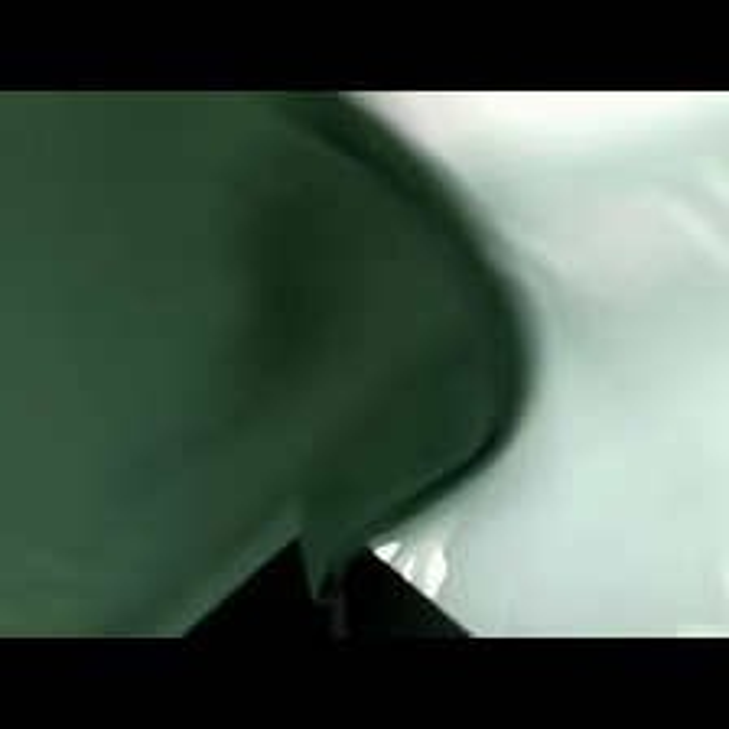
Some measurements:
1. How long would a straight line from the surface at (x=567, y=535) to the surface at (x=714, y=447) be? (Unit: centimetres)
4.6
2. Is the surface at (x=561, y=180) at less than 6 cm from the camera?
No.
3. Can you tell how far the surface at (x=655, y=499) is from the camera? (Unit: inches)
7.1
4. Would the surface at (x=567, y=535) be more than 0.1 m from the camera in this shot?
Yes.
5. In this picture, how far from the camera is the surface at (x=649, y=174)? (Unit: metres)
0.145
